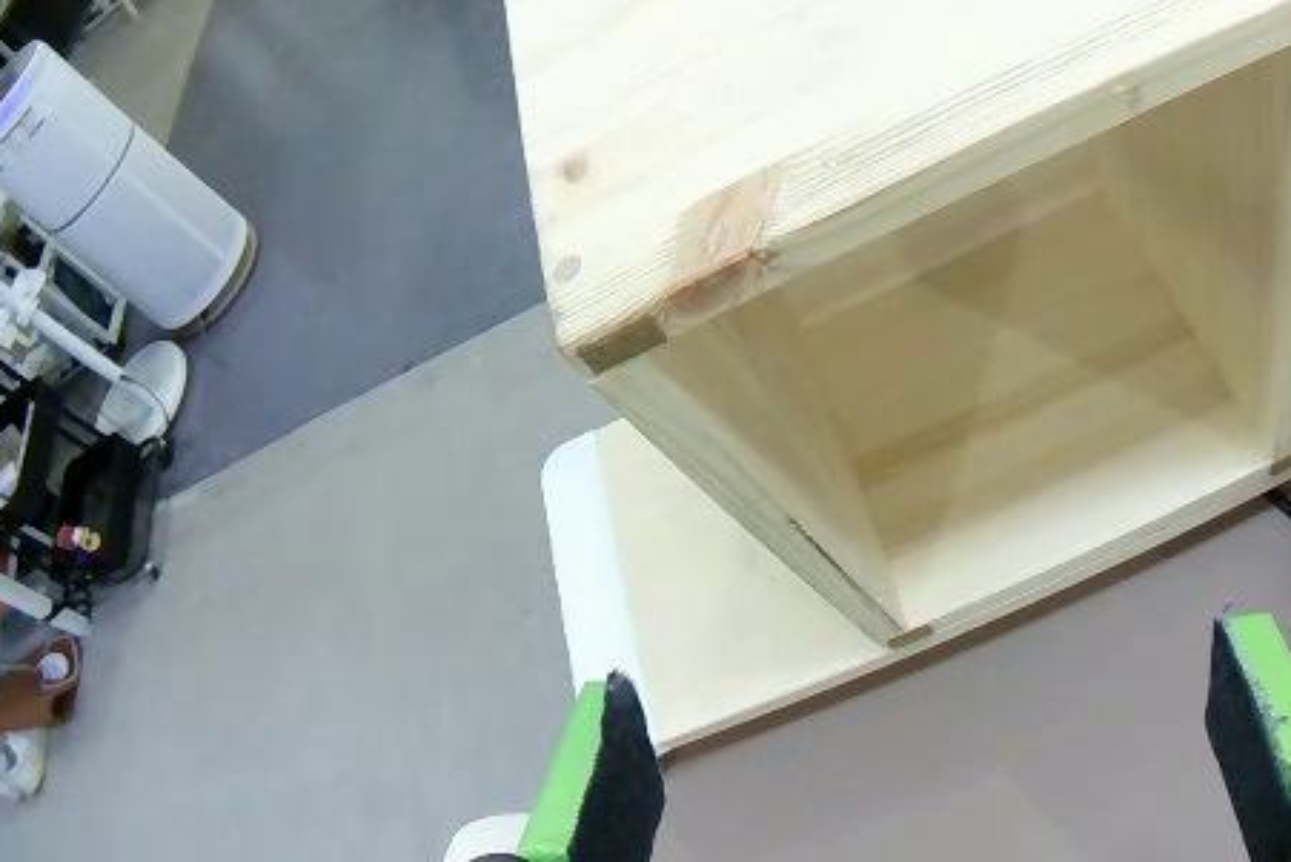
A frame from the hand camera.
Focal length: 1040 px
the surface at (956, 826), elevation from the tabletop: 0 mm
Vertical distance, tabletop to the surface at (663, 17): 338 mm
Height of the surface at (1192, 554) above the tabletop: 0 mm
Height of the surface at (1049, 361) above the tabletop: 67 mm
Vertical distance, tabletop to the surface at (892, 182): 333 mm
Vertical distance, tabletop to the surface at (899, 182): 332 mm
